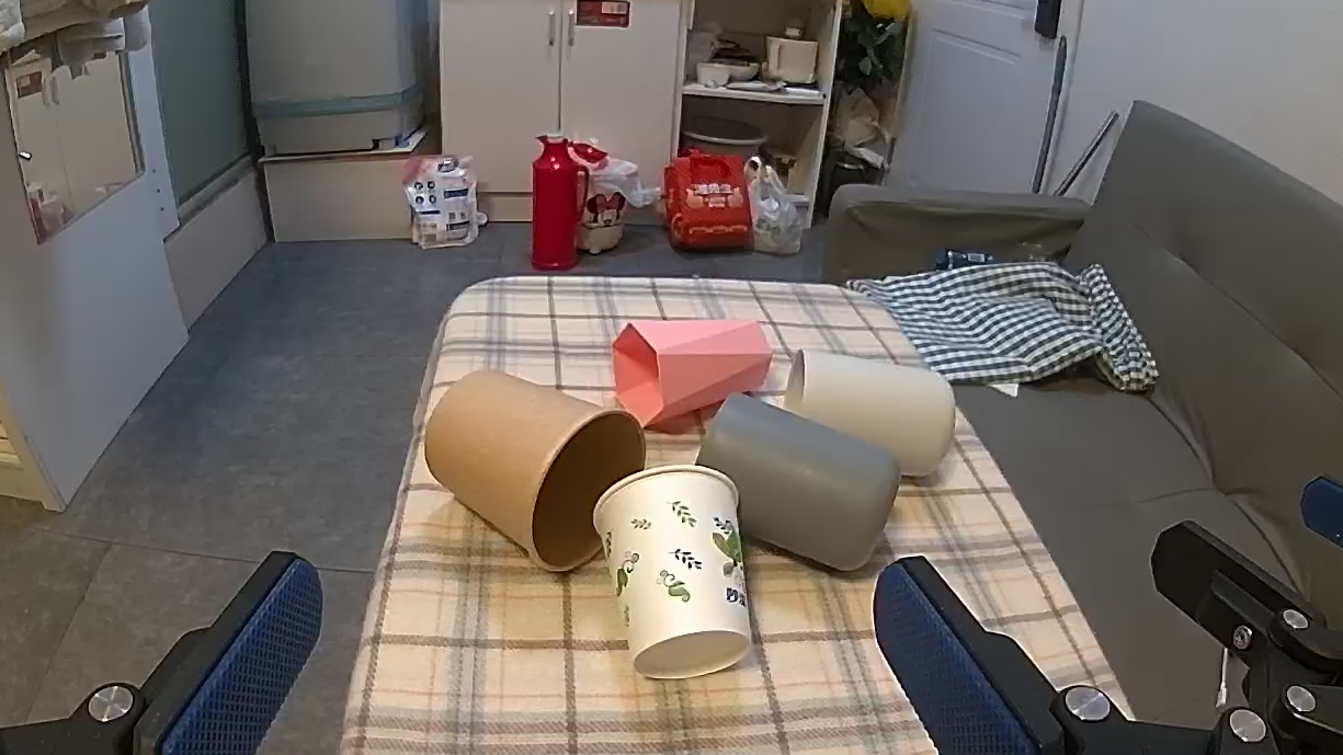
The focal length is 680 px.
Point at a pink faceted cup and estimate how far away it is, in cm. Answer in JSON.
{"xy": [690, 370], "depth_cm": 42.5}
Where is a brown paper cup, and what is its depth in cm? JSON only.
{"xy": [536, 466], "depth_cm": 30.0}
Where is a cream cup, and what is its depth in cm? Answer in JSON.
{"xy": [874, 411], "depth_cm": 37.8}
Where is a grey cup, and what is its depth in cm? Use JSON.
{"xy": [799, 482], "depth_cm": 32.6}
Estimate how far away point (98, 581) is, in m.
0.857
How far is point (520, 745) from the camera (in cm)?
25.9
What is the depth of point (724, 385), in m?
0.445
